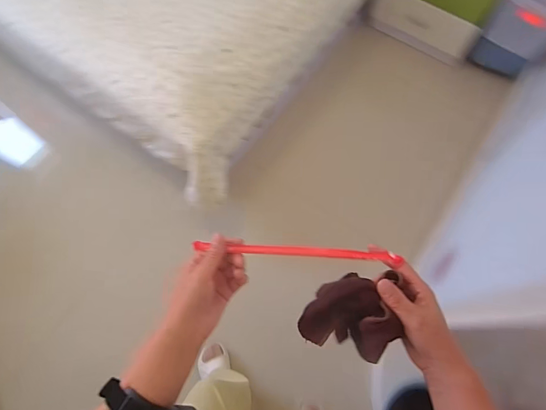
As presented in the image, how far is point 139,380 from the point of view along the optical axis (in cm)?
36.6

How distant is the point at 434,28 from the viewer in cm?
174.0

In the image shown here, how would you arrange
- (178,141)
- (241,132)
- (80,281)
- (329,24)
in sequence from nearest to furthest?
1. (178,141)
2. (241,132)
3. (329,24)
4. (80,281)

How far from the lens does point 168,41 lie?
1246mm

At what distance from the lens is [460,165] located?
5.448 feet

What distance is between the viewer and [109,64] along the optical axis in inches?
48.22

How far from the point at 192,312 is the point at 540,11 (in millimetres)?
1801

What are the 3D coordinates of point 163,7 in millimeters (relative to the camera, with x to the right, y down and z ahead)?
(-421, -758, 1344)

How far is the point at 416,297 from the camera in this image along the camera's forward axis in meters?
0.405

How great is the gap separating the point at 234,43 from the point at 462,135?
1.235m

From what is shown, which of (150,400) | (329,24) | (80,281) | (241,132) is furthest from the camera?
(80,281)

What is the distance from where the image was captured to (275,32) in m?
1.219

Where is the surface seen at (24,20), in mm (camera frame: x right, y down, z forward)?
(-1063, -790, 1503)

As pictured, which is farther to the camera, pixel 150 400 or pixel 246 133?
pixel 246 133

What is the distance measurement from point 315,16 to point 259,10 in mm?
241

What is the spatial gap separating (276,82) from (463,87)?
1050mm

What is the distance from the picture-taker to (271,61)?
50.24 inches

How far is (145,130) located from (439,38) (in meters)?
1.488

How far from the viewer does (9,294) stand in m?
1.855

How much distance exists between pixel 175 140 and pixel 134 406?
932mm

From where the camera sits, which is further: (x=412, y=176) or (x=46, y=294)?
(x=46, y=294)

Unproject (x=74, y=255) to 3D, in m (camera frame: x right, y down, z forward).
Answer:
(-1.290, 0.326, 2.284)
